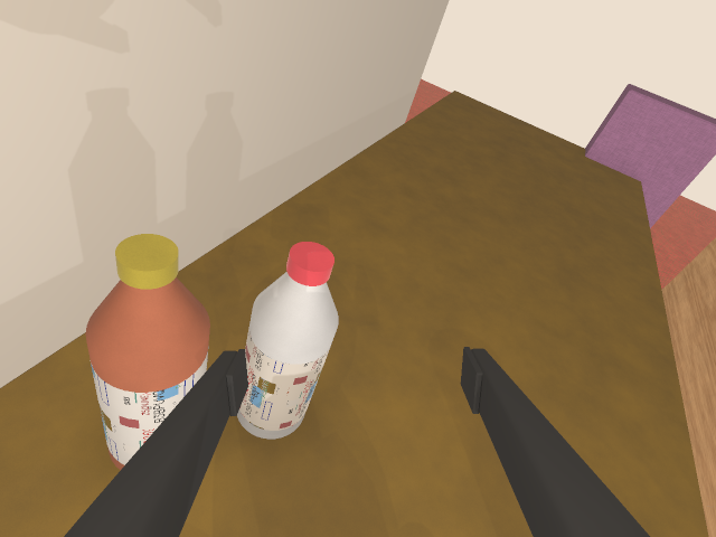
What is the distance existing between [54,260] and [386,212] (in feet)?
1.502

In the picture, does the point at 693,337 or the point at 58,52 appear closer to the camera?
the point at 58,52

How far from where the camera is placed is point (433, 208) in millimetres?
762

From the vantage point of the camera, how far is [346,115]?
3.345 feet

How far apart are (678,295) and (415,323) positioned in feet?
3.893

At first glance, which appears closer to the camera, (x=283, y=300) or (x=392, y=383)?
(x=283, y=300)

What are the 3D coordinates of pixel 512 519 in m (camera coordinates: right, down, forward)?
(0.137, 0.223, 0.380)

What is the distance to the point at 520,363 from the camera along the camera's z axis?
531mm

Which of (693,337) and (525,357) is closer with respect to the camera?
(525,357)

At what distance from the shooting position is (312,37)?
0.725 meters

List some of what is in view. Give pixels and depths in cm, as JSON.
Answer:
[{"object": "bottle", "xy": [289, 342], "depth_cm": 29.1}]

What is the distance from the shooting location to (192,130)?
1.895 ft

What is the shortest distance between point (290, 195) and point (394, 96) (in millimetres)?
531

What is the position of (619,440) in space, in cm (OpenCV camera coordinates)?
(29.4, 19.3, 48.2)

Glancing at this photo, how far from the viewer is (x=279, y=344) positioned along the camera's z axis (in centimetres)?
29.1

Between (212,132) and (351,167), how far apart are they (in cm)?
26.6

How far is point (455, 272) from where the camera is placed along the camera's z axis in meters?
0.636

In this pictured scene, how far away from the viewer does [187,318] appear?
25.1cm
